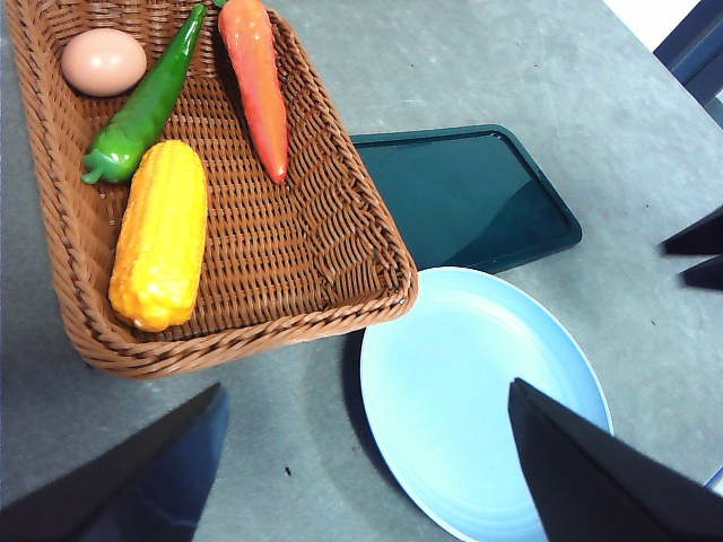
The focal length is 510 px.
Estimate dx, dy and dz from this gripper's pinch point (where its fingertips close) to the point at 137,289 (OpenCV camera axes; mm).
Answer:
(-120, -21, 139)

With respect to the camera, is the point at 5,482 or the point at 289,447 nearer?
the point at 5,482

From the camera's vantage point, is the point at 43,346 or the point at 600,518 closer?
the point at 600,518

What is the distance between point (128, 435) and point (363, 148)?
312 mm

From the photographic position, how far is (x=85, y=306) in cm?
24.1

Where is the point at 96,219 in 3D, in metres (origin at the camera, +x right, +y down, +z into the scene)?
(-0.161, -0.031, 0.303)

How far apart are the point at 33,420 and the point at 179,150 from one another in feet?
0.570

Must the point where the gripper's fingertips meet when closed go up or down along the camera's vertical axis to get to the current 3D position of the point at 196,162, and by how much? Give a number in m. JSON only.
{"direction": "up", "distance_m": 0.100}

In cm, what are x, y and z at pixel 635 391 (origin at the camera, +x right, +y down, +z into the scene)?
(23.1, 10.4, 44.8)

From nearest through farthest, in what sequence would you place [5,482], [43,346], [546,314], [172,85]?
[5,482] → [43,346] → [172,85] → [546,314]

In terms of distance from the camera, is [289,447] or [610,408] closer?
[289,447]

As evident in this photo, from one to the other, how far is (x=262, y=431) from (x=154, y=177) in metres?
0.165

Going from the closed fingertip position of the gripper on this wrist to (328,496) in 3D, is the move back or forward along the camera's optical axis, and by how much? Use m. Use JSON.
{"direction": "forward", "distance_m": 0.178}

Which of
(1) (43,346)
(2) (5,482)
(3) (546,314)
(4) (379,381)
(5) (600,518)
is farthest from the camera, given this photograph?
(3) (546,314)

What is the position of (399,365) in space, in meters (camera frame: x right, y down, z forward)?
(0.021, 0.066, 0.361)

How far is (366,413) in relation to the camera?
12.48 inches

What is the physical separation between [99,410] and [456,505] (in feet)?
0.709

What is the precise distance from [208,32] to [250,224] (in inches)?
6.82

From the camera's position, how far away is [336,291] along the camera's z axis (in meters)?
0.360

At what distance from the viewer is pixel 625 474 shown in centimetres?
7.9

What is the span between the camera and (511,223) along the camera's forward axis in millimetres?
505

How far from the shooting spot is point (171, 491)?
0.310 feet

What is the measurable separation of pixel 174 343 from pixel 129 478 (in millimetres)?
172

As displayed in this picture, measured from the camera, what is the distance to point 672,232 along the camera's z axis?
2.043 feet

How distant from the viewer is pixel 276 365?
1.090ft

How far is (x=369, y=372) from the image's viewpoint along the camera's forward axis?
33.9 centimetres

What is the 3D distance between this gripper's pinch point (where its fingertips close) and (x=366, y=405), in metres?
0.204
